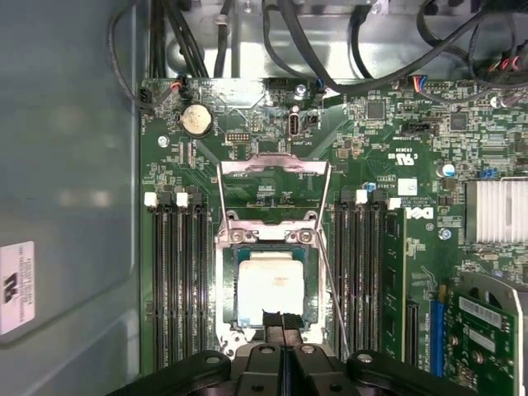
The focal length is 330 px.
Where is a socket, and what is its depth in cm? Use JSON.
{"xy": [227, 248], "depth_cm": 22.4}
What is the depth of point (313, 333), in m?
0.224
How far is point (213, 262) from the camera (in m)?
0.226
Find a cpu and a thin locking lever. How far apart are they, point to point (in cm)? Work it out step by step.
Cpu: pixel (271, 285), depth ≈ 21.8 cm
Thin locking lever: pixel (333, 289), depth ≈ 22.2 cm
Gap in the image plane ≈ 4.2 cm
Depth gap = 22.2 - 21.8 = 0.4 cm
Distance = √(gap in the image plane² + depth gap²) = √(4.2² + 0.4²) = 4.2 cm
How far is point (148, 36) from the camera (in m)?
0.240
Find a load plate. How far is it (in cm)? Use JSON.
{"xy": [274, 176], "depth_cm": 22.6}
